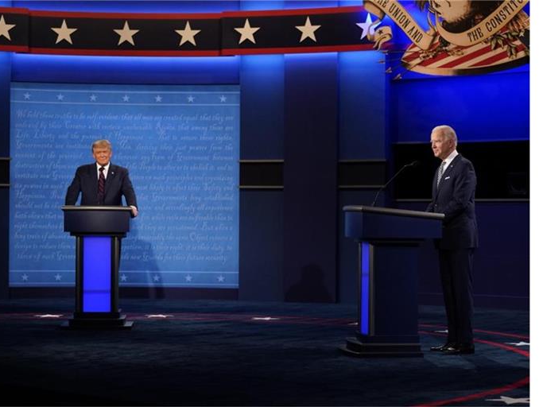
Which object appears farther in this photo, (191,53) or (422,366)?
(191,53)

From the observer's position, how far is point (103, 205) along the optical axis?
305 inches

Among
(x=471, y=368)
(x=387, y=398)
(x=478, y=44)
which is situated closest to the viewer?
(x=387, y=398)

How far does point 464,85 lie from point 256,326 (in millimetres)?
3882

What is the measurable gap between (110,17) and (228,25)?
1366 millimetres

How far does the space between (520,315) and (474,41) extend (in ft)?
9.68

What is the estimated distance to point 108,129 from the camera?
10426 mm

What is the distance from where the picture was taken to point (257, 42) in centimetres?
1015

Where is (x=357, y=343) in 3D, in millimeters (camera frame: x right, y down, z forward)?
(589, 957, 6138)

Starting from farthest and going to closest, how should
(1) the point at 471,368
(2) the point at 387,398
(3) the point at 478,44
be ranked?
(3) the point at 478,44 → (1) the point at 471,368 → (2) the point at 387,398

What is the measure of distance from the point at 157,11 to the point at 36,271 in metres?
3.37

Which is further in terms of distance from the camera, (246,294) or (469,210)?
(246,294)

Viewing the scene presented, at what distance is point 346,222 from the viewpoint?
6419 millimetres

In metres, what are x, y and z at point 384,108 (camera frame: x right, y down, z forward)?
(1.26, -1.06, 9.98)

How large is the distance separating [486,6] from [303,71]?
2119 mm

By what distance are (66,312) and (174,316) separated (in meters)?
1.16

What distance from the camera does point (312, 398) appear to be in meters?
4.57

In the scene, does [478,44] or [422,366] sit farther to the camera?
[478,44]

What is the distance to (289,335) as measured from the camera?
7.25 meters

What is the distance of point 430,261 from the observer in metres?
9.96

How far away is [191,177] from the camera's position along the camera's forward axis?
10.5 m

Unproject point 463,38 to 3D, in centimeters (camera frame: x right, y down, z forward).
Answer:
(206, -178, 965)

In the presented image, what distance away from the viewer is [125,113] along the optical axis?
412 inches
